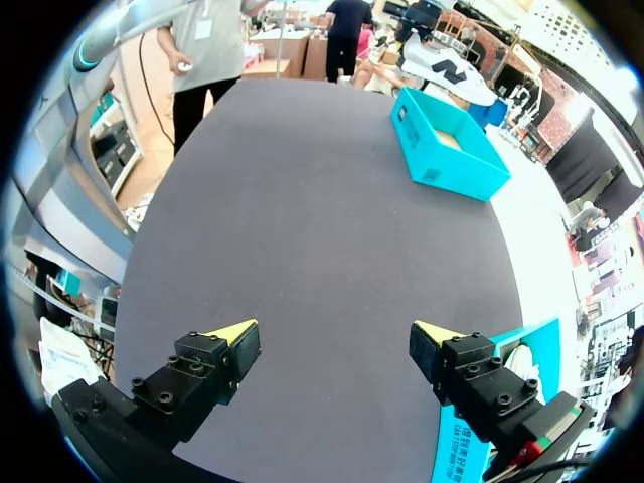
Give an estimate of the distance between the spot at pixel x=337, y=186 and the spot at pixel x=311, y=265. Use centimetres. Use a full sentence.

The estimated distance from the spot at pixel x=311, y=265 to the spot at pixel x=337, y=186 is 19.2 cm.

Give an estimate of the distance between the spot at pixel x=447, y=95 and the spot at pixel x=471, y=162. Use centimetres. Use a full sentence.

The estimated distance from the spot at pixel x=471, y=162 to the spot at pixel x=447, y=95 is 500.4 cm.

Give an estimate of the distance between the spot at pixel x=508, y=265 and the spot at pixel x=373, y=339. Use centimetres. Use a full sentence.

The estimated distance from the spot at pixel x=373, y=339 to the spot at pixel x=508, y=265 is 47.5 cm.

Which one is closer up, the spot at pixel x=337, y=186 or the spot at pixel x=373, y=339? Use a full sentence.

Comparing how far the spot at pixel x=337, y=186 and the spot at pixel x=373, y=339 are from the camera, the nearer is the spot at pixel x=373, y=339.

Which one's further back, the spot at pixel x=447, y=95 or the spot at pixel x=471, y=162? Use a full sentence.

Comparing the spot at pixel x=447, y=95 with the spot at pixel x=471, y=162, the object at greater depth is the spot at pixel x=447, y=95.

